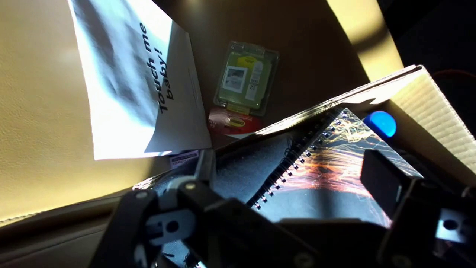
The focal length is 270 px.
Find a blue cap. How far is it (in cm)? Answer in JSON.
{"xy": [383, 124], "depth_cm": 28.9}
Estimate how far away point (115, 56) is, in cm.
28.5
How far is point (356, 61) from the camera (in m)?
0.550
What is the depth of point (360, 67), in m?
0.548
